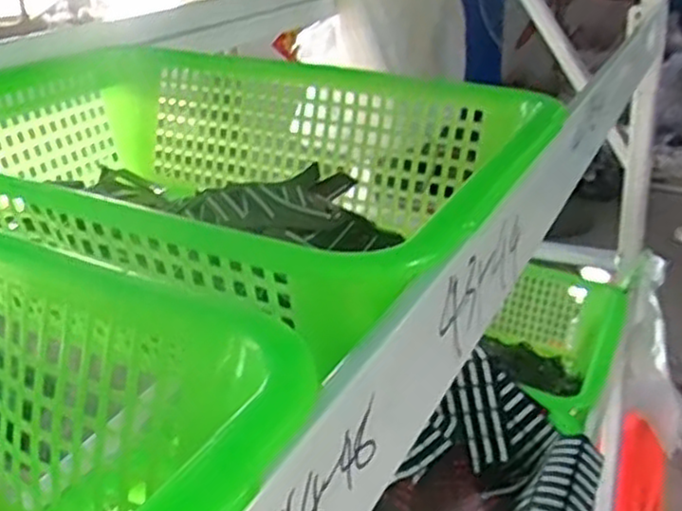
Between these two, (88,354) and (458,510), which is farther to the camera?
(458,510)

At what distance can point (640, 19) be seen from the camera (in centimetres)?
90.5

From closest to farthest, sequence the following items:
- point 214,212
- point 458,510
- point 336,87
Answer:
point 214,212 < point 336,87 < point 458,510

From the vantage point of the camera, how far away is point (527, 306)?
3.501 ft

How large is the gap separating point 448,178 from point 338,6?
21.17 inches

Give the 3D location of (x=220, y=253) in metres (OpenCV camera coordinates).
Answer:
(-0.049, -0.001, 0.301)

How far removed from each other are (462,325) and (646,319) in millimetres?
825

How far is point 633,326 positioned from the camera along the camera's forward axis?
1.037m

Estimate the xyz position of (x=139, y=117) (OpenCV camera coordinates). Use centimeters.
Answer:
(-16.8, -11.6, 61.2)

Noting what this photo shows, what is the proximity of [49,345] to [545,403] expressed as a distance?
64.3 cm

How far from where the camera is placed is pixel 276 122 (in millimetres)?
575

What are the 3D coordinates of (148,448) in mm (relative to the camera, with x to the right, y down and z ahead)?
(-66, 66, 251)

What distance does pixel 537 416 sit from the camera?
0.792m

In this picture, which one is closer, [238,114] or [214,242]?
[214,242]

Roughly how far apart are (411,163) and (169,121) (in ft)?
0.713

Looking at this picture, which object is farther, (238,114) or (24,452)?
(238,114)

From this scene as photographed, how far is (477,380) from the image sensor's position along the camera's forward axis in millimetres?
820

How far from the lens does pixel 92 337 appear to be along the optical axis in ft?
0.834

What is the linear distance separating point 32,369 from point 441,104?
0.338m

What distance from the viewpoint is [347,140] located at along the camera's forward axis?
552 millimetres

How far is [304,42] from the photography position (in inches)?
43.53

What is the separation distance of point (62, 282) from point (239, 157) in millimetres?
341

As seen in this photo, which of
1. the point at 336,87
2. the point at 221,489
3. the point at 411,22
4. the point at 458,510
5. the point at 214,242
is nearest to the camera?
the point at 221,489
